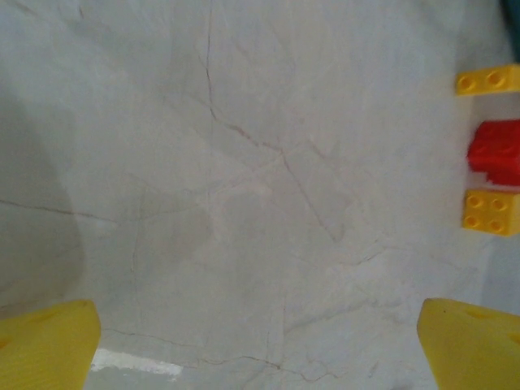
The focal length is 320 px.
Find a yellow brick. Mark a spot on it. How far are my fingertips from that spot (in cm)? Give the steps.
Where the fingertips would meet: at (258, 316), depth ≈ 9.3 cm
Yellow brick: at (500, 79), depth ≈ 19.5 cm
Ahead = object depth - fingertip depth = 19.5 - 9.3 = 10.2 cm
Right of the fingertips ≈ 15.1 cm
Down from the fingertips ≈ -10.7 cm
Straight-line distance = √(ahead² + right² + down²) = √(10.2² + 15.1² + (-10.7)²) = 21.1 cm
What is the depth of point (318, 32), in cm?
13.9
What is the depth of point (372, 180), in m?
0.177
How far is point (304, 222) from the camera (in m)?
0.150
